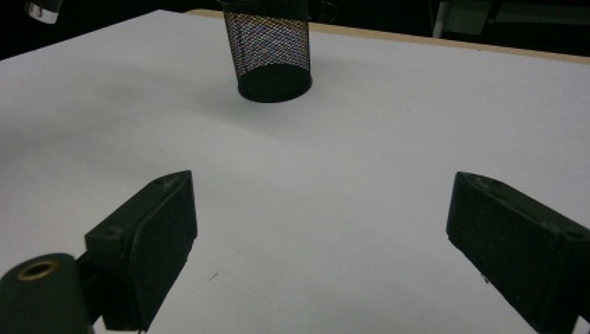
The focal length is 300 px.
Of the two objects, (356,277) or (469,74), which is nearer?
(356,277)

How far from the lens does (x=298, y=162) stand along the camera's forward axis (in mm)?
239

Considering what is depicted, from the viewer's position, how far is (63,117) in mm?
317

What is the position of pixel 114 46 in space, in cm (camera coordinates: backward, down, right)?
(-46.9, -18.7, -28.0)

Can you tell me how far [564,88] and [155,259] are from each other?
15.19 inches

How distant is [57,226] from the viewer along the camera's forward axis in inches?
8.13

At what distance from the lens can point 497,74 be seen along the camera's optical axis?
324mm

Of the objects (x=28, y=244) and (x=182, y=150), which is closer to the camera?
(x=28, y=244)

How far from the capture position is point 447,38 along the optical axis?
157.9 centimetres

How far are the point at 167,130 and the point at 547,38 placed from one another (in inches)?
45.02

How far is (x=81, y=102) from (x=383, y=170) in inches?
13.22

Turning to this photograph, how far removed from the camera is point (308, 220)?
0.196 meters

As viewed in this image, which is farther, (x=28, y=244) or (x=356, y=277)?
(x=28, y=244)

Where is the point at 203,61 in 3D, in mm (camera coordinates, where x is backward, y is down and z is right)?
(-403, -139, -121)

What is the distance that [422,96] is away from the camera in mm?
299

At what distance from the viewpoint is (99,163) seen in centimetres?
25.5

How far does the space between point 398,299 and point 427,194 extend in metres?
0.081
